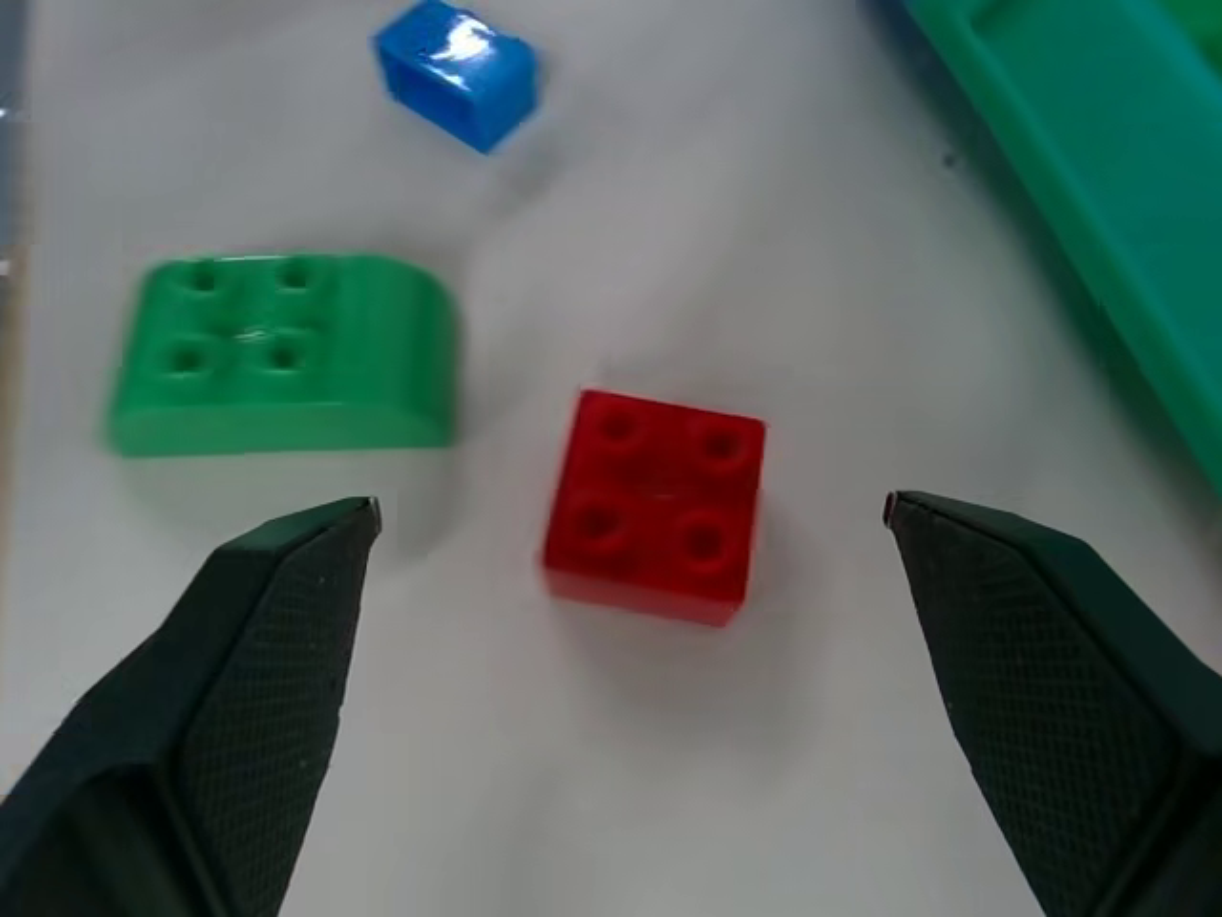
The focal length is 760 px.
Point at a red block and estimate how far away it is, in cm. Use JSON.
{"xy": [652, 526], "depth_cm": 12.0}
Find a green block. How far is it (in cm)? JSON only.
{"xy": [294, 352], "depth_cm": 13.2}
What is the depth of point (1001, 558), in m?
0.08
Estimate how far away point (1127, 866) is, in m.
0.06
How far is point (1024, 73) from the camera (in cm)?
13.9
